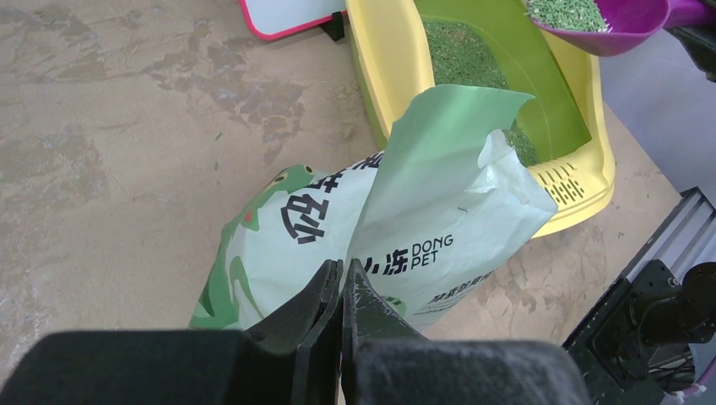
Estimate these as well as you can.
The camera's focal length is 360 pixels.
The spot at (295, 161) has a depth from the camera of 0.406m.
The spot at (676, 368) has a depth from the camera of 0.462m.
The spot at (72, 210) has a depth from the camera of 0.322m.
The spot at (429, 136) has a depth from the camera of 0.136m.
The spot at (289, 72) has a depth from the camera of 0.443m.
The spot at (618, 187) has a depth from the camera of 0.564m.
